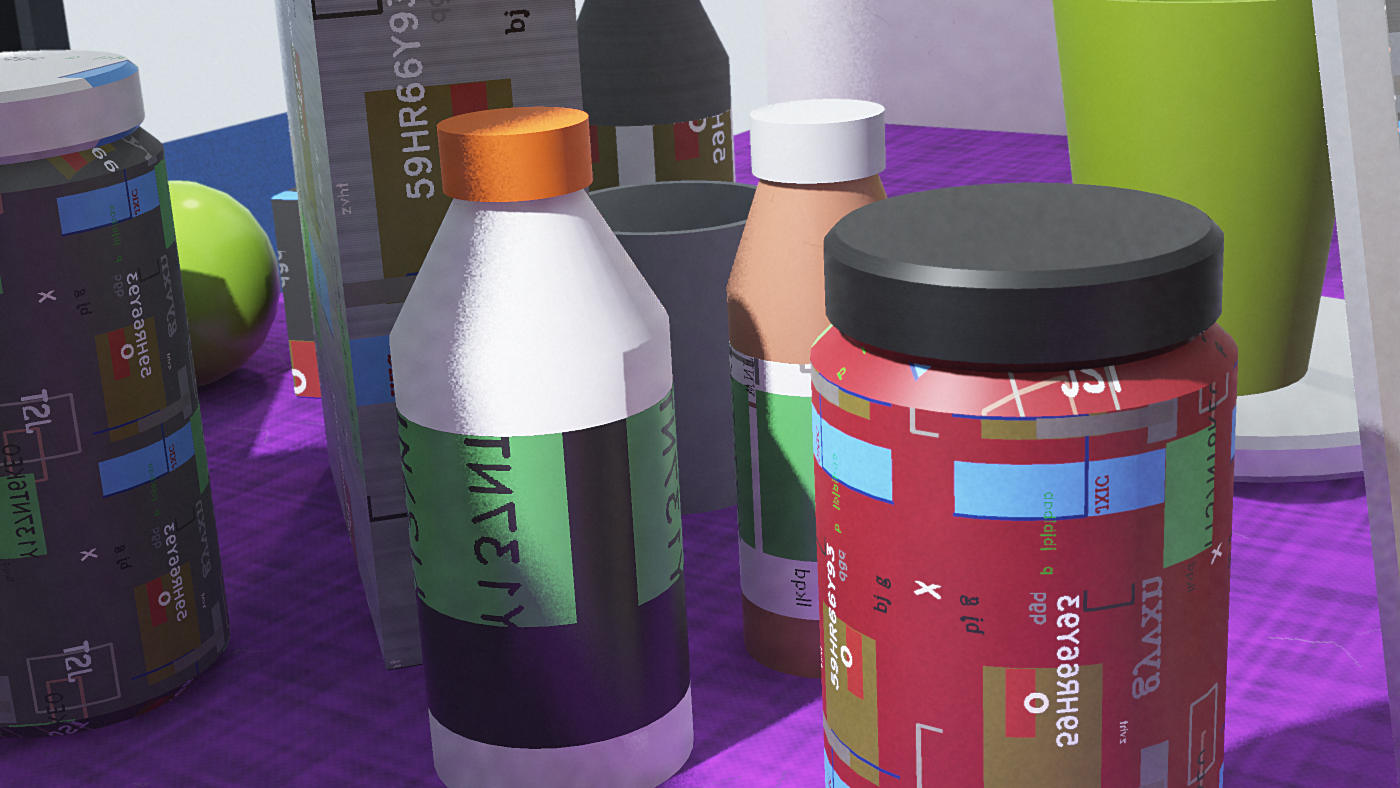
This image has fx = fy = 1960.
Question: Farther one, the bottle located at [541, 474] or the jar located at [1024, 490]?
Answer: The bottle

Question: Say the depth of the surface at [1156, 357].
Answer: 28.4cm

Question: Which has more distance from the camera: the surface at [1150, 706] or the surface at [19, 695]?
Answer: The surface at [19, 695]

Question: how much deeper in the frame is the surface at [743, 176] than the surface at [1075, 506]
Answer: 70.5cm

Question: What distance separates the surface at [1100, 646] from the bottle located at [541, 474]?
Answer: 13.1cm

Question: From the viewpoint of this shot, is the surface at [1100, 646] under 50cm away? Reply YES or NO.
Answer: YES

